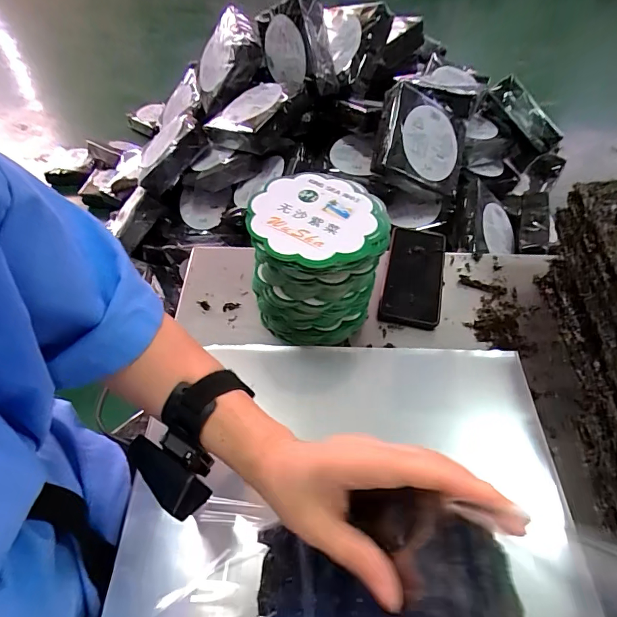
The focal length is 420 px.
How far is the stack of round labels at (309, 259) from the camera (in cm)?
48.5
